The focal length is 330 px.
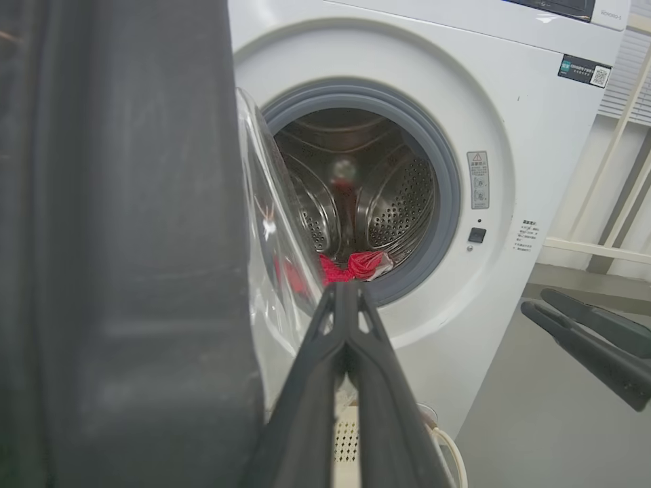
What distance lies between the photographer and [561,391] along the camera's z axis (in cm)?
80.7

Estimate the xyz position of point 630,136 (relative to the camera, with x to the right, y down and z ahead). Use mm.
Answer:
(1164, -411, 1152)

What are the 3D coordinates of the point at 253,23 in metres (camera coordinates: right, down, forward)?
(-0.079, -0.242, 0.357)

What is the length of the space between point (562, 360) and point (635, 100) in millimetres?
925

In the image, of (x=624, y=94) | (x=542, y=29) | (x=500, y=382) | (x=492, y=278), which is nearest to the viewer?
(x=542, y=29)

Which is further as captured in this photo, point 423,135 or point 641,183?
point 641,183

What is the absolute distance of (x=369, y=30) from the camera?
1.179ft

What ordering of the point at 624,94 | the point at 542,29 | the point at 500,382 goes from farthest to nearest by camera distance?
1. the point at 624,94
2. the point at 500,382
3. the point at 542,29

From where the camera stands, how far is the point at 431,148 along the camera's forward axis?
0.41 m

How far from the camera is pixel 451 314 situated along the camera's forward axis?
49.5 centimetres

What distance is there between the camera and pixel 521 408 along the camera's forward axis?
745 mm

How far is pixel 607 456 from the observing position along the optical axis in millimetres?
642

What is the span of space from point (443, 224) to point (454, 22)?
244mm

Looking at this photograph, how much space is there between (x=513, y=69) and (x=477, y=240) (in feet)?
0.72

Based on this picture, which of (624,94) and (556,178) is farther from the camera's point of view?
(624,94)

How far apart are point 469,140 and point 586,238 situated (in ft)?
4.33

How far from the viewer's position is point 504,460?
62.1 cm

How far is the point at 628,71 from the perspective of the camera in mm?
1045

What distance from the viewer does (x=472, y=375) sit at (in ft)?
1.77

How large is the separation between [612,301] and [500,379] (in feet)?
2.77

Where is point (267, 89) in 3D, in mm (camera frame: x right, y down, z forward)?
(-69, -186, 395)

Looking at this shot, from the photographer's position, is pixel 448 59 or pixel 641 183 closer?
pixel 448 59

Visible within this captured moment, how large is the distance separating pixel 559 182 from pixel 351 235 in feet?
1.62
